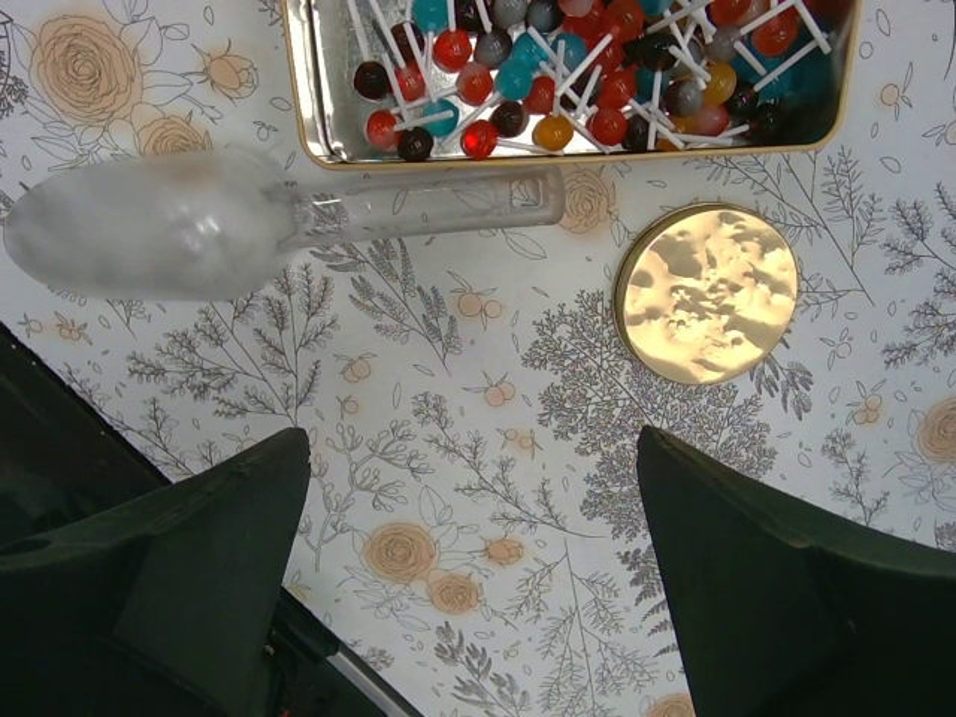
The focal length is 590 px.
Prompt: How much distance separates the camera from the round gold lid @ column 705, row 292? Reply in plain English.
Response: Measured from the camera, the round gold lid @ column 705, row 292 is 264 mm away.

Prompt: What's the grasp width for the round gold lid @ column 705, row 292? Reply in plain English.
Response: The width across the round gold lid @ column 705, row 292 works out to 83 mm.

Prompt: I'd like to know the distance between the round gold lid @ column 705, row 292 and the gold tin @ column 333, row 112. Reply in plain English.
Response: A string stretched from the round gold lid @ column 705, row 292 to the gold tin @ column 333, row 112 would measure 178 mm.

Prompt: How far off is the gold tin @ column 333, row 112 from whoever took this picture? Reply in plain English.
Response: Along the camera's viewing axis, the gold tin @ column 333, row 112 is 239 mm out.

